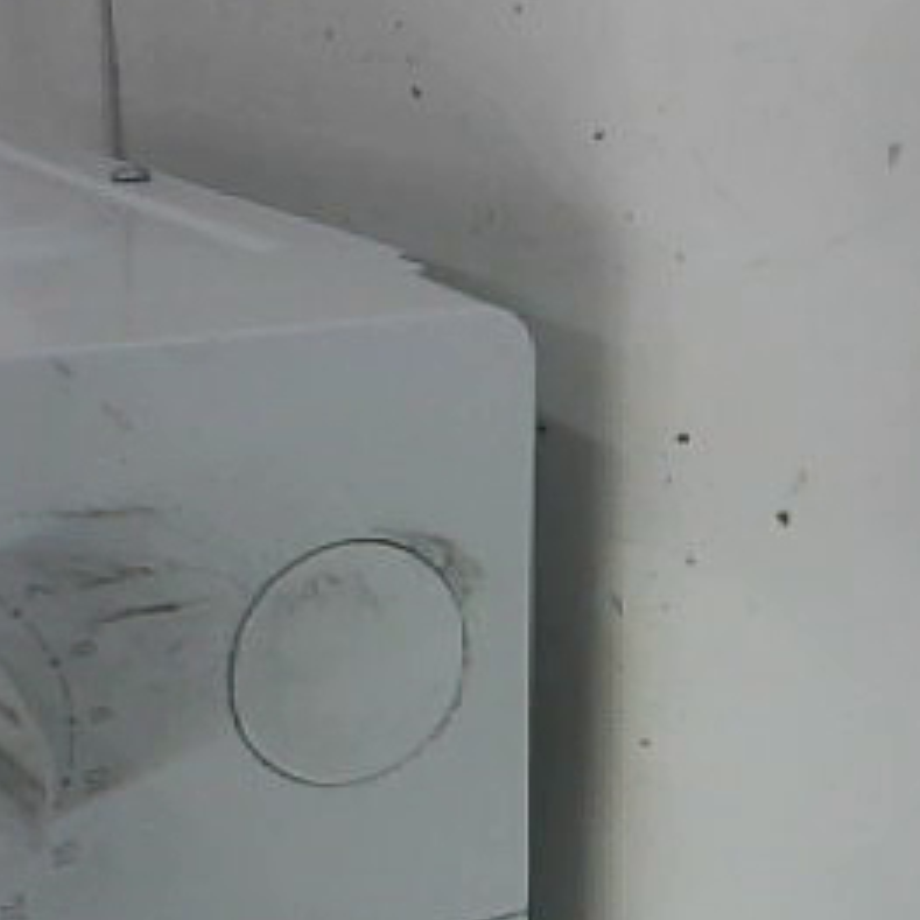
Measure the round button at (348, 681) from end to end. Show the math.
Real size ≈ 3.5 cm
Endpoints: (348, 543), (348, 785)
Size in the image = 785 − 543 = 242 px
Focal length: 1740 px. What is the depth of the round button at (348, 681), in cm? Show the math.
Distance from the camera = focal length × real size / size in the image = 1740 × 3.5 / 242 = 25.2 cm
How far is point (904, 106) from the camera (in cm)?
18.9
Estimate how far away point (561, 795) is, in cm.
29.0
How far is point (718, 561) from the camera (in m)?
0.236
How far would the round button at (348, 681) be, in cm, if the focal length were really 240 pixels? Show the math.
Distance from the camera = focal length × real size / size in the image = 240 × 3.5 / 242 = 3.5 cm
